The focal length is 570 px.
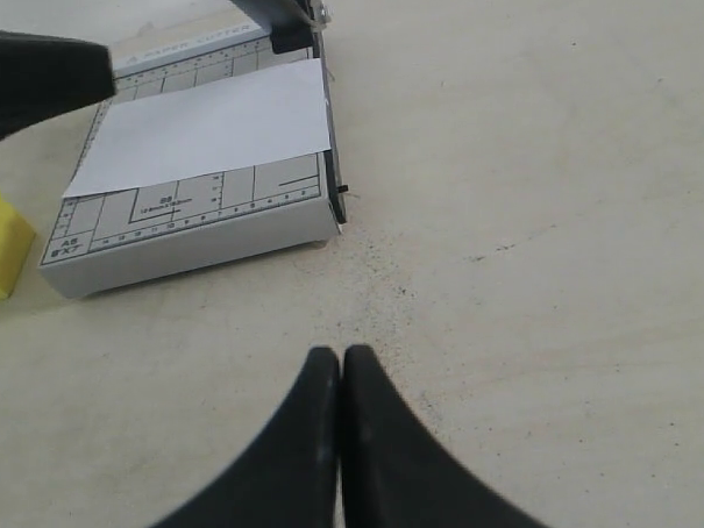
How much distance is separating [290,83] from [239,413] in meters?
0.231

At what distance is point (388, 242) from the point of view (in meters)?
0.333

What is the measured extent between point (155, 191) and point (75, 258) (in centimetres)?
6.1

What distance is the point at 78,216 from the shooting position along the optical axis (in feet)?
1.176

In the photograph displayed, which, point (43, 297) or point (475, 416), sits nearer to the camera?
point (475, 416)

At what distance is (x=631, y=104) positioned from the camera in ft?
1.162

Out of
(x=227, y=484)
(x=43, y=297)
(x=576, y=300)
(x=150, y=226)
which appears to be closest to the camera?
(x=227, y=484)

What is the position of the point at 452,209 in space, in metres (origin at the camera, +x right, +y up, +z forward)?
(0.059, 0.032, 0.336)

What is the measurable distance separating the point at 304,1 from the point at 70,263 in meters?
0.239

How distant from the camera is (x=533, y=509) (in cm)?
22.8

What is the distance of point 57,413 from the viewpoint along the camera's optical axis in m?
0.315

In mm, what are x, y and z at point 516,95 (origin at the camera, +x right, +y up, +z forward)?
(111, 114, 387)

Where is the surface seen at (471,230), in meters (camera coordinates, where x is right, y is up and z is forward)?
(0.067, 0.019, 0.322)

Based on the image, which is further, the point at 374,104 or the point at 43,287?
the point at 374,104

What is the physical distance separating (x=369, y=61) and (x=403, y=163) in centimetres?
13.5

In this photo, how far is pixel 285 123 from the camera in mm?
369

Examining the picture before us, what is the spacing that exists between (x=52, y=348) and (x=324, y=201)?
18.7 centimetres

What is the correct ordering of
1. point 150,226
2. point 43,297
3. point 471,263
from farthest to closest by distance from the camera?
point 43,297
point 150,226
point 471,263

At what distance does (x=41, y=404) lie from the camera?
322 mm

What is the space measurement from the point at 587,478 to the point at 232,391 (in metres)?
0.167

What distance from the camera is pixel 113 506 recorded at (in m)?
0.273

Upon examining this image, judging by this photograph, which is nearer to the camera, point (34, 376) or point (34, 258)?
point (34, 376)

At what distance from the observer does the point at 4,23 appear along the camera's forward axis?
23.16 inches
